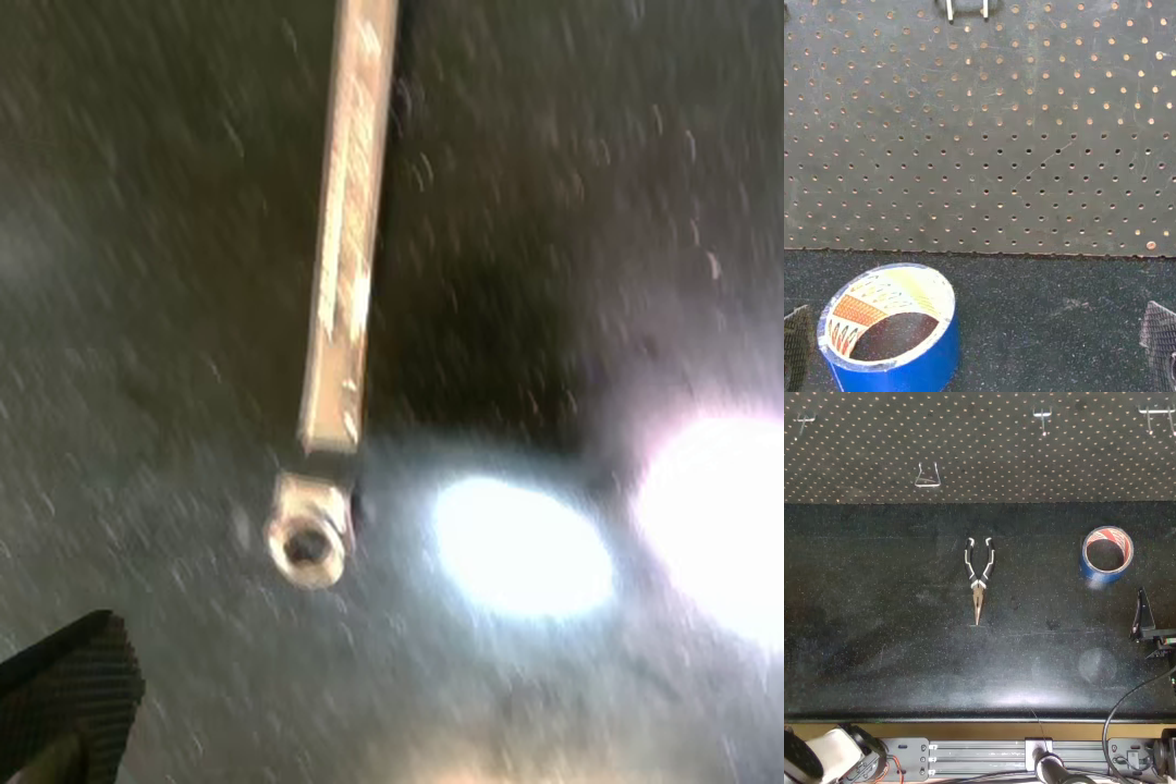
Depth aside, aligning with the wrench near (347, 240) needs a move of 0.032 meters left and 0.033 meters up.
The range from the camera to the wrench near (347, 240) is 0.165 meters.
